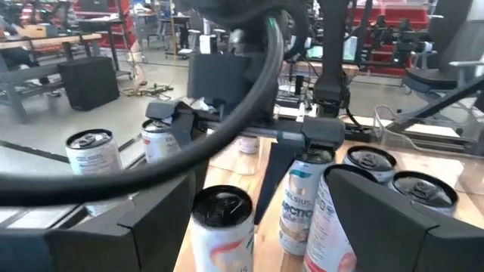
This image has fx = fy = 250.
* **the black-topped soda can at x=91, y=146 offset from fingertips along pointing direction:** 178 mm
* **hand lateral shift for the black-topped soda can at x=91, y=146:** left: 196 mm
